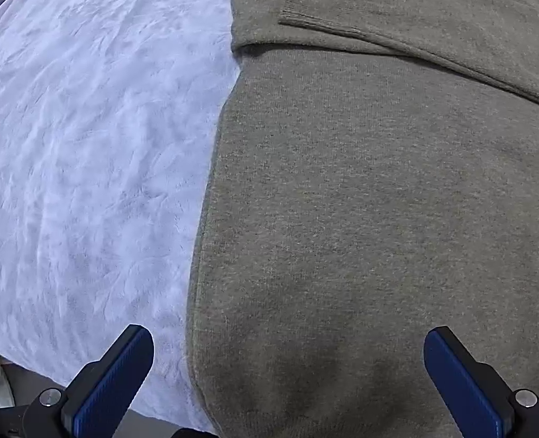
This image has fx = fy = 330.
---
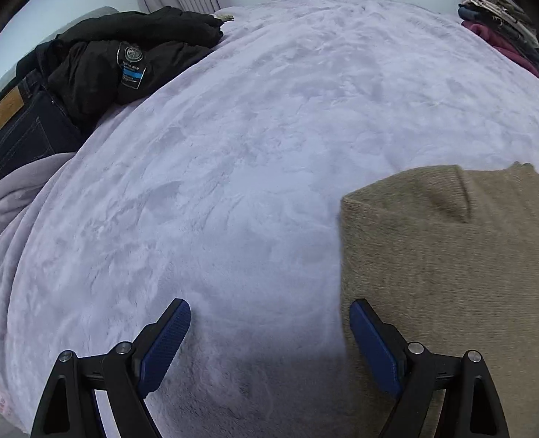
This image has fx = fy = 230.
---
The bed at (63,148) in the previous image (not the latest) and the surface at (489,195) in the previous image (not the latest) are 15 inches apart.
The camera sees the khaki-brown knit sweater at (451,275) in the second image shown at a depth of 4 inches.
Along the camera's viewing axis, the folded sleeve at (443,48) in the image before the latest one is 9 inches out.
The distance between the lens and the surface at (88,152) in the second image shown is 11 inches.
